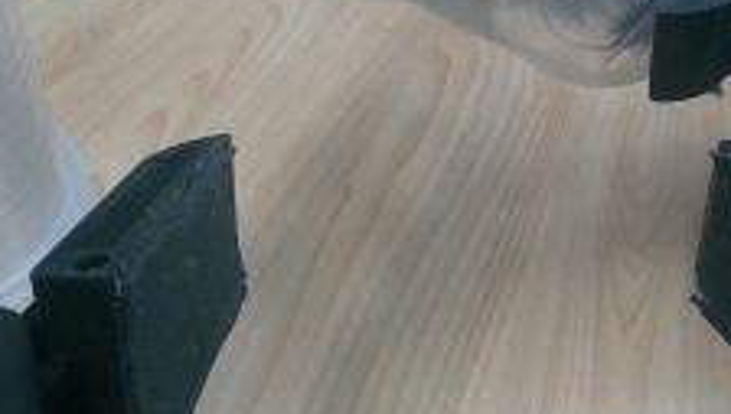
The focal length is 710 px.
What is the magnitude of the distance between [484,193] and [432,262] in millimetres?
52

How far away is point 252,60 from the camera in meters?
0.371

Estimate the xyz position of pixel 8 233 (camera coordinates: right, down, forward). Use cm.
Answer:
(-7.2, 0.5, 14.7)

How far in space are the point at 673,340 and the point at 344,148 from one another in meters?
0.166

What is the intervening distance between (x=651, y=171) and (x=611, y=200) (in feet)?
0.130

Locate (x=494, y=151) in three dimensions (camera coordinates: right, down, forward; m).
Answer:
(0.065, -0.028, 0.350)

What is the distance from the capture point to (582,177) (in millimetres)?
348

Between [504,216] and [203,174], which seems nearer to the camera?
[203,174]

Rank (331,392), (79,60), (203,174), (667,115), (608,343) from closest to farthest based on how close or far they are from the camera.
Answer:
(203,174) < (331,392) < (608,343) < (79,60) < (667,115)

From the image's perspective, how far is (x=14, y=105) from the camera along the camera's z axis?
0.140m

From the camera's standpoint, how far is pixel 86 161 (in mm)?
303

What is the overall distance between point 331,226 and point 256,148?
0.186 ft

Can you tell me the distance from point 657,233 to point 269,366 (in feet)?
0.632

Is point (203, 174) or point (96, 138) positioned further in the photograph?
point (96, 138)

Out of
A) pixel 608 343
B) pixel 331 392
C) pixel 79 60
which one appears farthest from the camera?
pixel 79 60

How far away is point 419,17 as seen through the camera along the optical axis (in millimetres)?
431

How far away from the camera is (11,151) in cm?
14.2

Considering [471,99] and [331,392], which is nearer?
[331,392]

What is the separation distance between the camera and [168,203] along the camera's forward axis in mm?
87

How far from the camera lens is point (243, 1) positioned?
0.411 metres

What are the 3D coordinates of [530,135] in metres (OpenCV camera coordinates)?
(0.087, -0.038, 0.365)

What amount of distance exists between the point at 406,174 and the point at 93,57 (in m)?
0.166

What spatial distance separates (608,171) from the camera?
0.355 m
